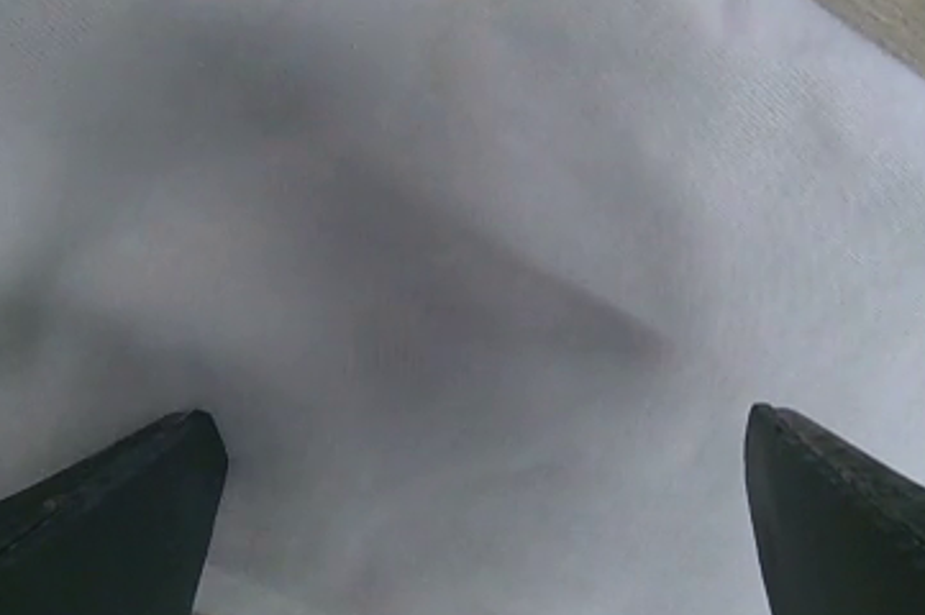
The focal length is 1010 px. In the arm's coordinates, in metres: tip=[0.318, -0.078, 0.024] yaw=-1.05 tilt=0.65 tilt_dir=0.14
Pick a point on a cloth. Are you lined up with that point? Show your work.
Cloth: pixel (172, 47)
Going straight down, the gripper lands at: (461, 399)
Gap right in the image ≈ -0.038 m
Gap up in the image ≈ 0.056 m
Image right, in the arm's axes = (cos(yaw), sin(yaw)) = (cos(-1.05), sin(-1.05)) = (0.498, -0.867)
Image up, in the arm's axes = (-sin(yaw), cos(yaw)) = (0.867, 0.498)
Move = gap right * image right + gap up * image up = -0.038 * (0.498, -0.867) + 0.056 * (0.867, 0.498) = (0.030, 0.061) m
Goal = tip + move = (0.318, -0.078) + (0.030, 0.061) = (0.348, -0.017) m
Length of the move = sqrt(0.030^2 + 0.061^2) = 0.068 m
Lined up (within 0.02 m)? 0.068 >= 0.02, so no
